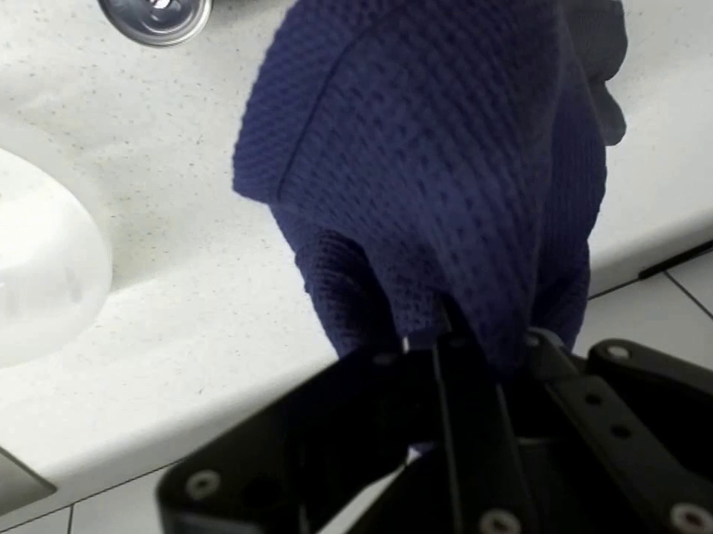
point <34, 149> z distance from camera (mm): 381
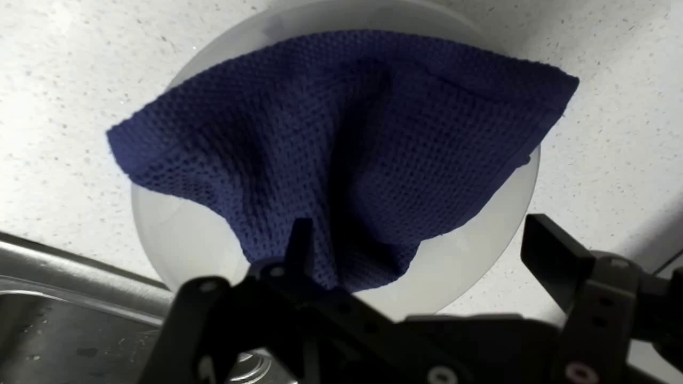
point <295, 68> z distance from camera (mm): 173
